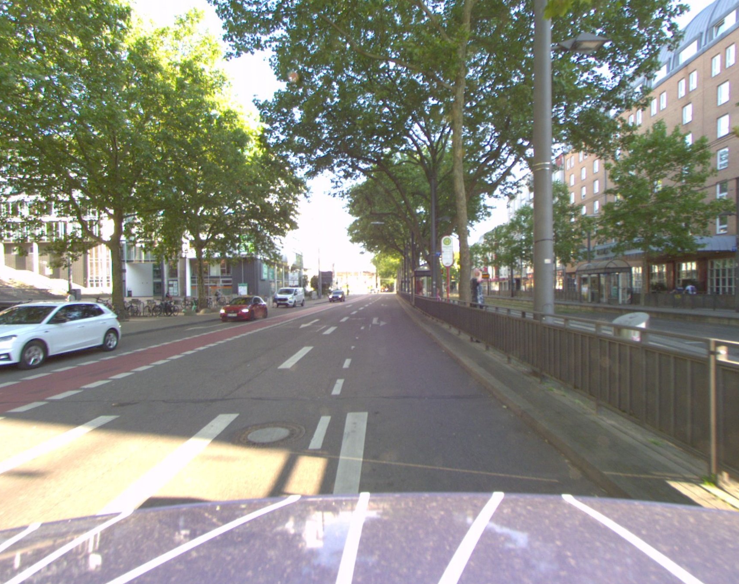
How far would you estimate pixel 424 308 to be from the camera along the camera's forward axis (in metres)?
20.1

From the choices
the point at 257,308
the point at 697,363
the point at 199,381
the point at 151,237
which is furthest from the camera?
the point at 151,237

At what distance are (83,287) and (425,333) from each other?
67080 mm

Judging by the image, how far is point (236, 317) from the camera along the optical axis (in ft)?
70.8

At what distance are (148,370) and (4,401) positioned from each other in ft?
8.53

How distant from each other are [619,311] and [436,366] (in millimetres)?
19501

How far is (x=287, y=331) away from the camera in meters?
16.5

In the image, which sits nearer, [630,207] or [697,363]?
[697,363]

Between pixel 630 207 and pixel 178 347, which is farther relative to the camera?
pixel 630 207

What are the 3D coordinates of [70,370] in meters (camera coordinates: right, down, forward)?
(-6.95, 1.81, 9.10)

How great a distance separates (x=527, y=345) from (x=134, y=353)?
1080 centimetres

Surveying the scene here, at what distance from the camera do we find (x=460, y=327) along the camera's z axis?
10882 mm

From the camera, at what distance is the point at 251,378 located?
764 centimetres

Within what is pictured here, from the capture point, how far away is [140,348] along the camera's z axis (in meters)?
12.5

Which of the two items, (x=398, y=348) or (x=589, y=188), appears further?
(x=589, y=188)

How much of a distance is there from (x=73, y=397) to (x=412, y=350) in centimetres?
725

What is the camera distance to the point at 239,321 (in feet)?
74.4

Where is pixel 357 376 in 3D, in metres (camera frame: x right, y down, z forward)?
(-0.23, 1.61, 7.50)

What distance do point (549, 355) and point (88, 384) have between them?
8.21 metres

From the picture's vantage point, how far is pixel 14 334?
8414mm

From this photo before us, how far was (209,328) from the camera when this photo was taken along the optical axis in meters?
19.1

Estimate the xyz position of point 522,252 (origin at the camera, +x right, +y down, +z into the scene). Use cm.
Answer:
(1864, -484, 4834)

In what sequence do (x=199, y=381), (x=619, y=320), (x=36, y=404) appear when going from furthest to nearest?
(x=619, y=320) → (x=199, y=381) → (x=36, y=404)
